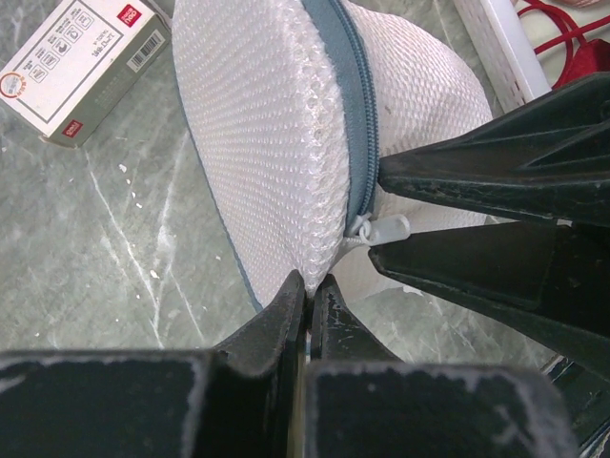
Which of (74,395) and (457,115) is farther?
(457,115)

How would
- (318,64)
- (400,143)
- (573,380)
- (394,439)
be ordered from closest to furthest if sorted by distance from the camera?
(394,439), (318,64), (400,143), (573,380)

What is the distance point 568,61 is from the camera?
277mm

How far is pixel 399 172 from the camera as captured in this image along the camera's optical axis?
0.109 m

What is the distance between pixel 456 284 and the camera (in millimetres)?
113

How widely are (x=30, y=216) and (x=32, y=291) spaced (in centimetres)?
5.6

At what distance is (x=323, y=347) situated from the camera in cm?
8.1

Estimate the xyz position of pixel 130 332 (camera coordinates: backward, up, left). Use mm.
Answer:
(-310, -76, 128)

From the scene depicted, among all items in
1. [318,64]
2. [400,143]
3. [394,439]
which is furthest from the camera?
[400,143]

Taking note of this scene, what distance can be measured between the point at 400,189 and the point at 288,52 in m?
0.047

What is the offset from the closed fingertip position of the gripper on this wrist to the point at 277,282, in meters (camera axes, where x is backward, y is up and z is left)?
(-0.004, -0.001, 0.014)

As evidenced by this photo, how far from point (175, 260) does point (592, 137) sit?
274 mm

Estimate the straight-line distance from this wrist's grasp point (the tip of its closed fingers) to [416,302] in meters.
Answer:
0.175

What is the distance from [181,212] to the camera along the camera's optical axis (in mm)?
312

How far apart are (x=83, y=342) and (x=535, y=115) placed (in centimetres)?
32.3

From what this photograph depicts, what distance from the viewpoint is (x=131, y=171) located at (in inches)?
12.40

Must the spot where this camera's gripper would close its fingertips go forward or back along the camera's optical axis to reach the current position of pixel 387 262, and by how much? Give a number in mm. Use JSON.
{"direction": "back", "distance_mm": 27}

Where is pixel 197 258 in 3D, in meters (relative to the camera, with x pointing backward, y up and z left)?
(-0.310, -0.022, 0.079)

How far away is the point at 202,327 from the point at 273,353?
24.5cm

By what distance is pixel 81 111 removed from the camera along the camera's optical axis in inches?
11.43

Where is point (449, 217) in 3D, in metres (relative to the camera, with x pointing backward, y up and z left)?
(-0.159, 0.005, -0.057)

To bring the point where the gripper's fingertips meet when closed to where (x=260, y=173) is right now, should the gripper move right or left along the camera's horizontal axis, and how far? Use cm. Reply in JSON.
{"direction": "left", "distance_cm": 1.9}

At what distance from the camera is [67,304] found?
1.026ft

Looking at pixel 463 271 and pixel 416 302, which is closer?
pixel 463 271

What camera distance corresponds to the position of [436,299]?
30.1cm

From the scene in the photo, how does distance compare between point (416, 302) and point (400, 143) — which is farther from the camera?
point (416, 302)

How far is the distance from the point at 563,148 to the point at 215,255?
0.250 m
